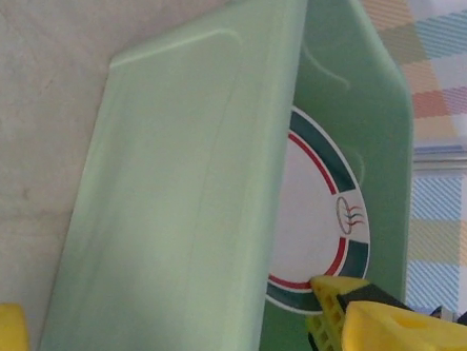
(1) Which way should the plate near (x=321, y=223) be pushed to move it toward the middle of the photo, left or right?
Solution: left
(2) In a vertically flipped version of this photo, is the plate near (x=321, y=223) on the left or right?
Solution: right
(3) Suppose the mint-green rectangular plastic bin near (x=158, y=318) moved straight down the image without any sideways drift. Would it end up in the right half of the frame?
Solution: no
